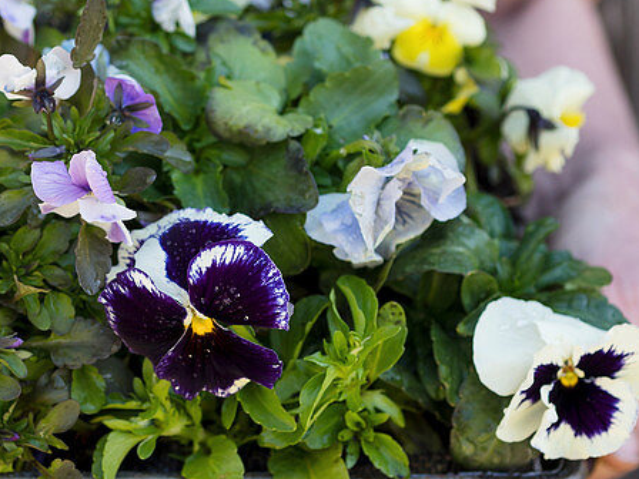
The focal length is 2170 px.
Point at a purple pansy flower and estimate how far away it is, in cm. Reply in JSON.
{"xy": [201, 301], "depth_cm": 79.1}
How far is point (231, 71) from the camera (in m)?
0.892
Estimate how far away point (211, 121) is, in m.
0.862
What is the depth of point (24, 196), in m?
0.808
